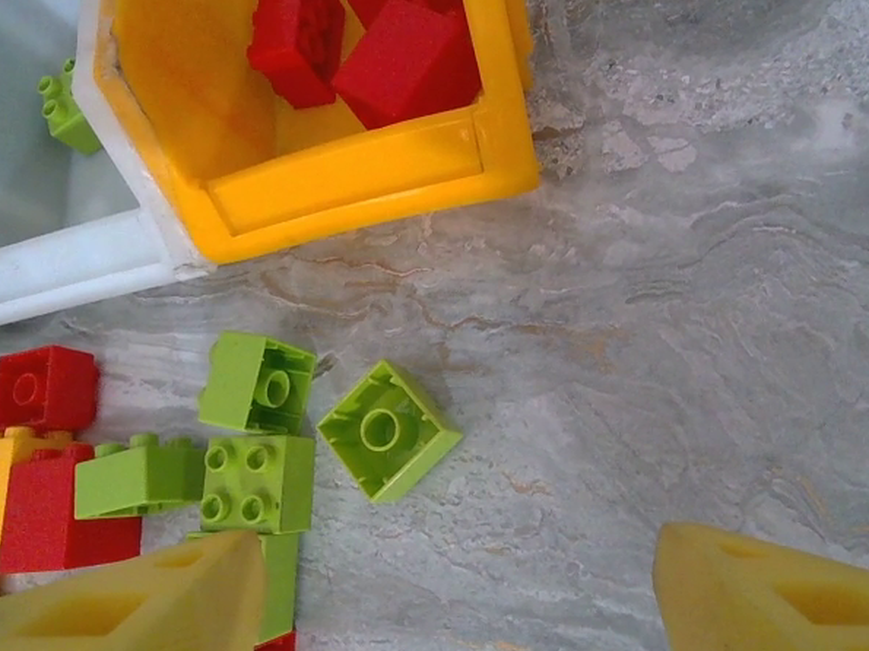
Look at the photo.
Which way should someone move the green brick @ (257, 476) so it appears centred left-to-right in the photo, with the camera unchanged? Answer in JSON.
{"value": "right"}
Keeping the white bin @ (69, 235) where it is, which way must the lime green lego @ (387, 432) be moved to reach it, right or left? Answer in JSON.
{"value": "left"}
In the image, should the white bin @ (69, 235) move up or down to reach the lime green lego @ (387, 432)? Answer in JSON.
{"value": "down"}
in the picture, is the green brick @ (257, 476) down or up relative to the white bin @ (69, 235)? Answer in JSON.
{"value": "down"}
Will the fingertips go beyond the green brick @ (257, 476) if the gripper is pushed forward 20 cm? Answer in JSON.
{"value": true}
